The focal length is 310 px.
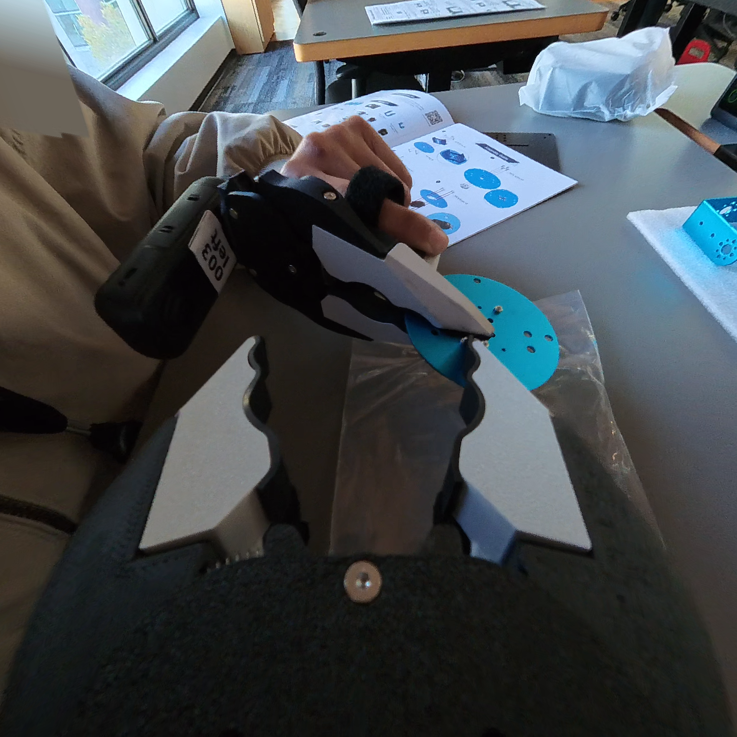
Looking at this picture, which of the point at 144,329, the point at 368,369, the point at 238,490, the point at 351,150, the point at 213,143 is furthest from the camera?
the point at 213,143

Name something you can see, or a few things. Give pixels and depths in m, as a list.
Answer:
- round blue disc (514, 339): 0.157 m
- white foam sheet (670, 255): 0.272 m
- grey table (618, 279): 0.267 m
- open booklet (498, 175): 0.368 m
- crumpled white bag (598, 88): 0.401 m
- blue bracket (714, 239): 0.263 m

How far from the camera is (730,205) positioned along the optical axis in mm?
273

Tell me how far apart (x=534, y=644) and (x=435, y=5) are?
1357mm

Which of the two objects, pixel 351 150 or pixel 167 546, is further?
pixel 351 150

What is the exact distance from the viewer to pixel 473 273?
0.938ft

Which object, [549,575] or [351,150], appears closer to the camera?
[549,575]

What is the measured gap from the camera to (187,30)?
2.979 m

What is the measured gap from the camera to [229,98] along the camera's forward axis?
2.786 meters

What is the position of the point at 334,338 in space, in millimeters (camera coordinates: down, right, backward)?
(-25, -28, -256)

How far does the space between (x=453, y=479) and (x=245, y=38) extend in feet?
17.130

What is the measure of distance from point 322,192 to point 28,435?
0.209 metres

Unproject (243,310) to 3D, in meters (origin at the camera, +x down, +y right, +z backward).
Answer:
(-0.053, -0.114, -0.282)

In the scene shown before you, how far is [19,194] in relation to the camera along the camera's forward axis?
0.641 ft

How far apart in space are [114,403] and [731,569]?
374 mm

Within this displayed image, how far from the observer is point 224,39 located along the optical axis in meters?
3.309

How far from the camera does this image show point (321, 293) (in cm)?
18.6

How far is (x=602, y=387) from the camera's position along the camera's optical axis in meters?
0.196
